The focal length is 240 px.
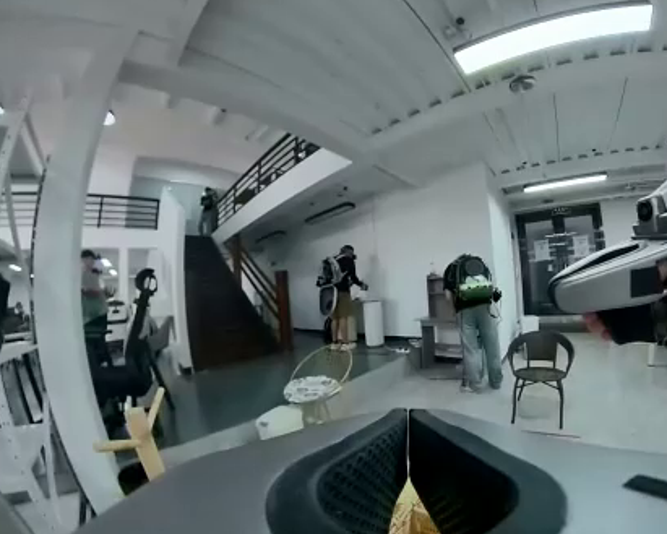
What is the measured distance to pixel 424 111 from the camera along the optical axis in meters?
2.093

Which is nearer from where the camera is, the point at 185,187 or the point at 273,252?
the point at 273,252

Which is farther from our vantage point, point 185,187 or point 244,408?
point 185,187

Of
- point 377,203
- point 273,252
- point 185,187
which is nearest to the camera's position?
point 377,203

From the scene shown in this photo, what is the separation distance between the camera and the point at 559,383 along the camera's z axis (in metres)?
1.171

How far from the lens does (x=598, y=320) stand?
12.1 centimetres

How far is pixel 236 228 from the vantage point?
5263 mm

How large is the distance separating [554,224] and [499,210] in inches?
84.57

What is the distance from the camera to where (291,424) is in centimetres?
141.1

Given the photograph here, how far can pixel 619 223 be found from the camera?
105.99 inches

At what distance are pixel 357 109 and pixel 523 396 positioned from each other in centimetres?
318.0

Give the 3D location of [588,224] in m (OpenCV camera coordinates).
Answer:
(4.970, -1.022, 3.219)

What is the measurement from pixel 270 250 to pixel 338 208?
9.793 feet

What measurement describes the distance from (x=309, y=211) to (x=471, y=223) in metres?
3.005

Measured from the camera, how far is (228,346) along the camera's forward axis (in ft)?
11.418

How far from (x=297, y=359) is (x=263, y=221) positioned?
2893 mm

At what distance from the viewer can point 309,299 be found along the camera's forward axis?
17.077 ft

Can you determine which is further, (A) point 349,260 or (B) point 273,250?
(B) point 273,250

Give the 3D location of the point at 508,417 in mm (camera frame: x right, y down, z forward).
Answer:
(1358, 1243, 1423)

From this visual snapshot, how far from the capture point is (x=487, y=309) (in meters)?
2.074

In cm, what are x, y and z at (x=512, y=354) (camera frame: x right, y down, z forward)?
(147.4, 74.3, 161.6)

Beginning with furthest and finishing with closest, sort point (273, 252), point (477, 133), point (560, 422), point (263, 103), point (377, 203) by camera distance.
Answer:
point (273, 252) > point (377, 203) > point (477, 133) > point (263, 103) > point (560, 422)

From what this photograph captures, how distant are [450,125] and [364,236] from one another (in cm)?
228.1
